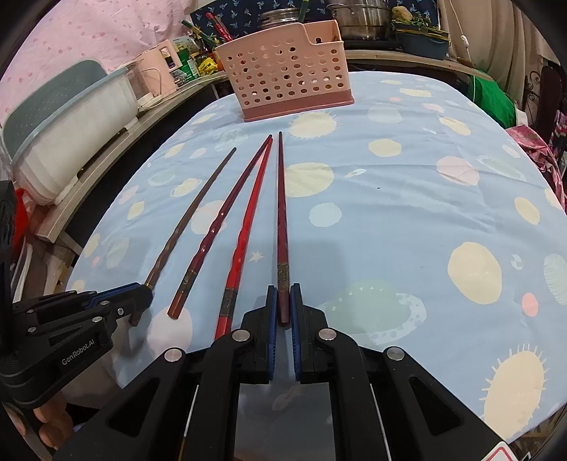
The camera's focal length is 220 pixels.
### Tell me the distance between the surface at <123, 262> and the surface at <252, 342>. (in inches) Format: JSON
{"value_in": 8.1}

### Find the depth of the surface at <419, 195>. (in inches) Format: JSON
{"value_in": 5.8}

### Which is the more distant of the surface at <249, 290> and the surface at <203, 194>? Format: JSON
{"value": "surface at <203, 194>"}

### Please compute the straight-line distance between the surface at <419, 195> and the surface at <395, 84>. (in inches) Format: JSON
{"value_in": 13.6}

